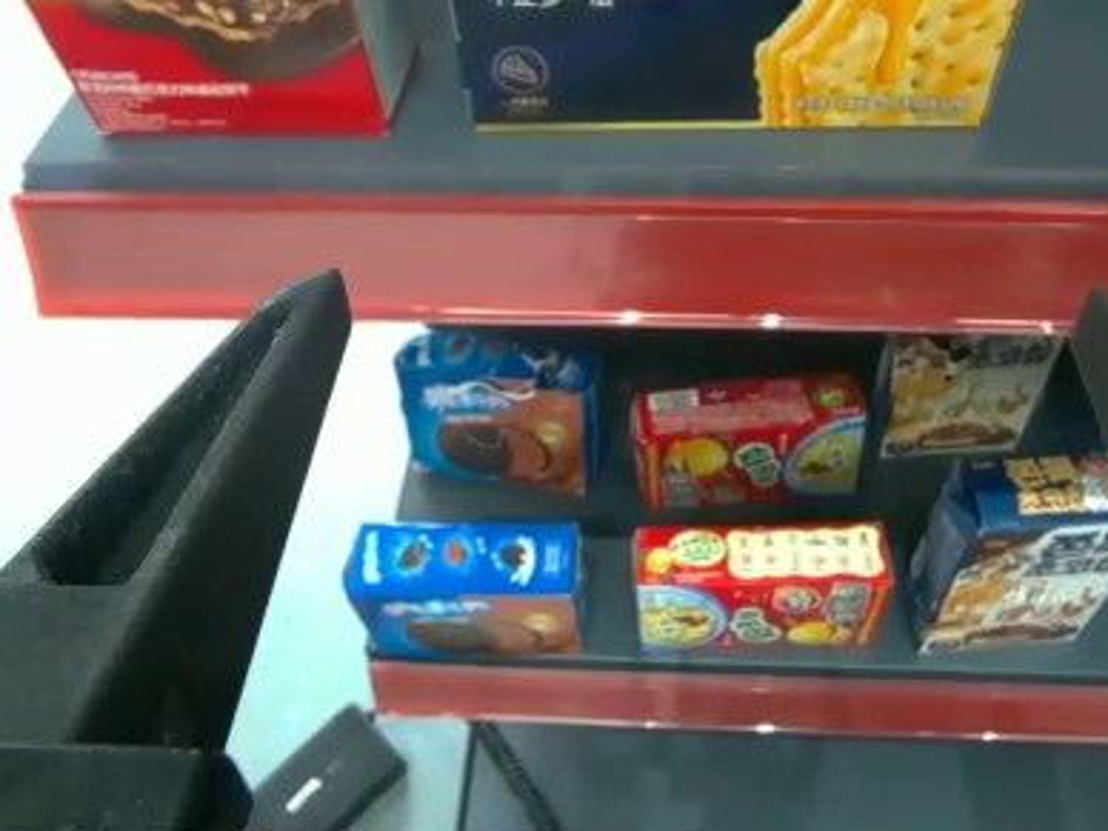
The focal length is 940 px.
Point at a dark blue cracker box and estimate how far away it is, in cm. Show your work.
Position in the image: (461, 592)
Opposite edges: (346, 591), (578, 591)
Apparent size = 578 - 346 = 232 px
Real size ≈ 12.5 cm
Distance from the camera = focal length * real size / apparent size = 940 * 12.5 / 232 = 50.6 cm
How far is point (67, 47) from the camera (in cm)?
25.6
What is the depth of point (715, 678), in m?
0.547
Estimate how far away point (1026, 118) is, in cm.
27.6
